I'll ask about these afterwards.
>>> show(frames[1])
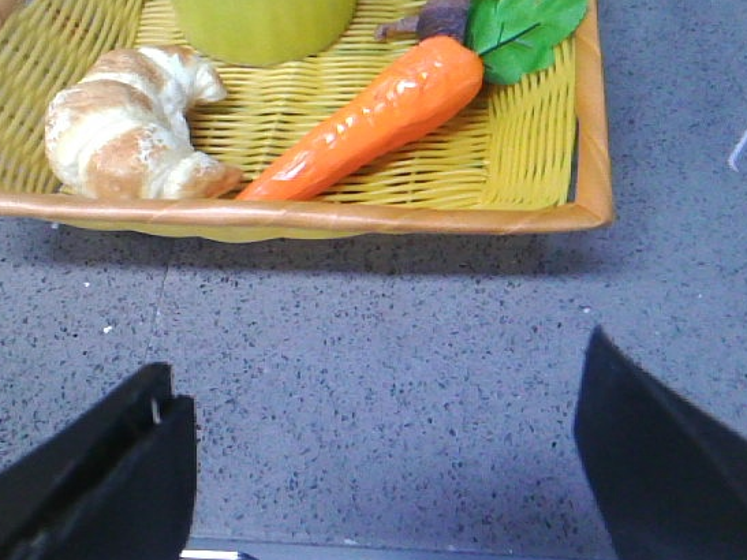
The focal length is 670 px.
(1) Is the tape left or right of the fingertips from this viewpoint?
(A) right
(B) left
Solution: B
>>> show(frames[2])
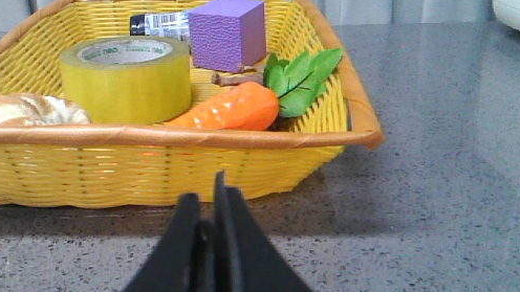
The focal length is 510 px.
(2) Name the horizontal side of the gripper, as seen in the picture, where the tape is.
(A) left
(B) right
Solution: A
